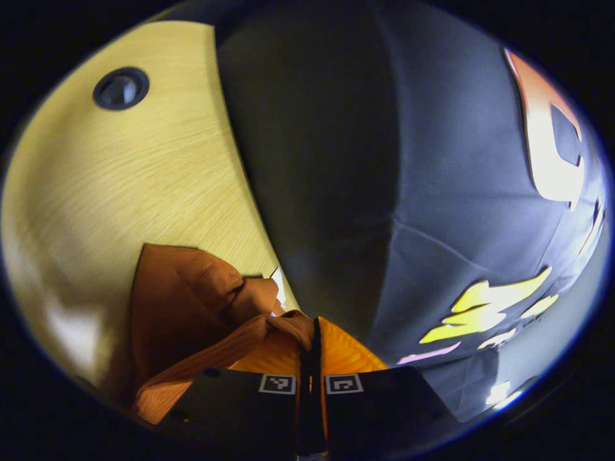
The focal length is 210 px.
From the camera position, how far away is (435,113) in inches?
4.46

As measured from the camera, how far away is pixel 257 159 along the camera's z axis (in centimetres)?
22.2

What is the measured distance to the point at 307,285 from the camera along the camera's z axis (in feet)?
1.143

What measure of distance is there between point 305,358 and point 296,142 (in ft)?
0.655

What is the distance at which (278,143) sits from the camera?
0.194 m

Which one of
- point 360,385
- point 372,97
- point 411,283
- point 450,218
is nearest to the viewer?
point 360,385

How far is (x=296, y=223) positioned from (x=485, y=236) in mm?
248

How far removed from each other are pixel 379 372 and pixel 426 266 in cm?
21.5

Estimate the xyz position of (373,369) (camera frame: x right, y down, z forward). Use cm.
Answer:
(3.1, 7.5, 7.2)

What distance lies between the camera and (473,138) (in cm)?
11.4

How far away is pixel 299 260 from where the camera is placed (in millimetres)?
313

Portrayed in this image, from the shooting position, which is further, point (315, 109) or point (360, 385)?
point (315, 109)

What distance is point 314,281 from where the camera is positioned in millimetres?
329

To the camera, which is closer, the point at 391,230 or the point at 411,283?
the point at 391,230

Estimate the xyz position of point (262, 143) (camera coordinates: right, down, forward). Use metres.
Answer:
(-0.049, -0.109, 0.203)

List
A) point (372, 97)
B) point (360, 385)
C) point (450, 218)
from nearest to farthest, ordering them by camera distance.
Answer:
point (360, 385) < point (372, 97) < point (450, 218)

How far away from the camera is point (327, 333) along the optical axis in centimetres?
11.2

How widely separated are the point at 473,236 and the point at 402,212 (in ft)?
0.363

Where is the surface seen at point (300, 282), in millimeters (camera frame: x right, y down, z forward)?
(-14, 106, 356)

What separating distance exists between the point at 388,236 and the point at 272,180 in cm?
15.0

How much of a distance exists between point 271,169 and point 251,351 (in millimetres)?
202

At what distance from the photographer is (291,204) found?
0.243 meters

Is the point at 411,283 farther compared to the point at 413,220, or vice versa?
the point at 411,283
